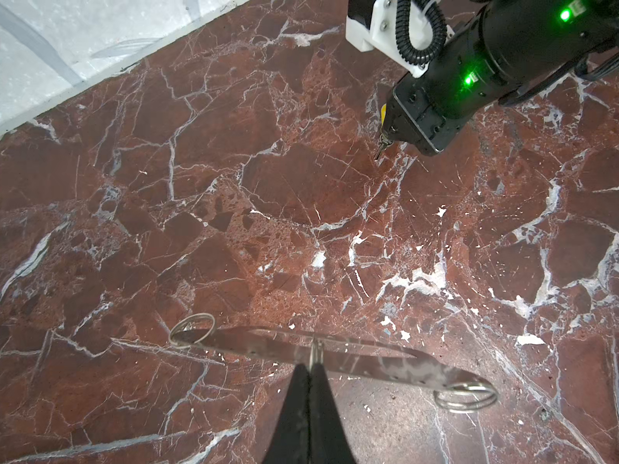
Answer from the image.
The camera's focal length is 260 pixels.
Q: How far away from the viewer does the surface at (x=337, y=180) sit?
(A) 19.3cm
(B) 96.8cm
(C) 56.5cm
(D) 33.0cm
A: (D)
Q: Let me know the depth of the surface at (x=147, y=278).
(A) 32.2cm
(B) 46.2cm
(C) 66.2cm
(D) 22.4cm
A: (A)
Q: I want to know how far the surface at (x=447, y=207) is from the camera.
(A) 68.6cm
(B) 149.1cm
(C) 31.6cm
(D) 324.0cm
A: (C)
